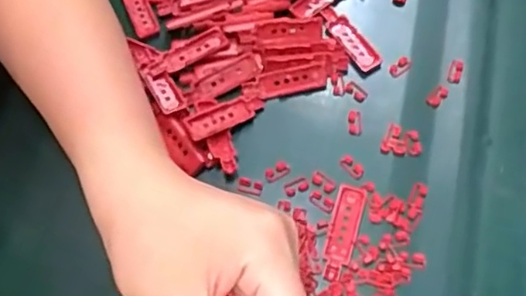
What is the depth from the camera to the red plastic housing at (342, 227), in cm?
34.5
